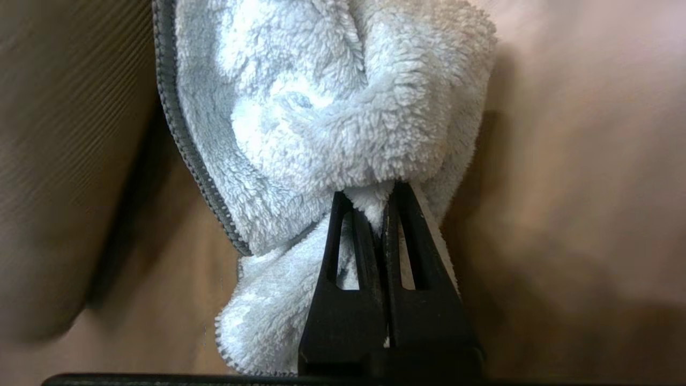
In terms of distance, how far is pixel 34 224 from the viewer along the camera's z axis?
19.6 cm

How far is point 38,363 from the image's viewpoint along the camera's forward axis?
0.518 m

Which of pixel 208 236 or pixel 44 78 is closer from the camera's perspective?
pixel 44 78

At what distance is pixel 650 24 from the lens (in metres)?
0.101

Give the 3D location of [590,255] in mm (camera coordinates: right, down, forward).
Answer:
(87, 22, 121)

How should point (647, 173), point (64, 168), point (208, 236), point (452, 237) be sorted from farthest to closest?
point (208, 236), point (64, 168), point (452, 237), point (647, 173)

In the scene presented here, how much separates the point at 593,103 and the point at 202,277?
0.243m

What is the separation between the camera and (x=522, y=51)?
118 millimetres

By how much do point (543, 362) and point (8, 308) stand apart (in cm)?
34.1

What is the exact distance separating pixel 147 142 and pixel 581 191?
0.839ft

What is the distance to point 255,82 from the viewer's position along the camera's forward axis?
108 mm

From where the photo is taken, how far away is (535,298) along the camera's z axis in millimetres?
133

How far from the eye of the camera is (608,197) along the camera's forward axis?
0.376ft

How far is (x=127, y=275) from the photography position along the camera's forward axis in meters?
0.301

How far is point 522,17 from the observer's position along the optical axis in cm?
11.6

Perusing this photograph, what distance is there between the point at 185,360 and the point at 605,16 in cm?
33.9

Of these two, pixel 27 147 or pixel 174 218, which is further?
pixel 174 218

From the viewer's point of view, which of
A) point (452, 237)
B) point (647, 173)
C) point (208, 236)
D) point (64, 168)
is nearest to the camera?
point (647, 173)

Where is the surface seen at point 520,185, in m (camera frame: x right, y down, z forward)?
(0.065, -0.004, 0.128)

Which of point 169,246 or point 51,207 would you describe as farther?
point 169,246

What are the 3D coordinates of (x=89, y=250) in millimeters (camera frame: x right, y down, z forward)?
(-186, 40, 246)

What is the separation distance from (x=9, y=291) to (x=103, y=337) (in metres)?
0.159
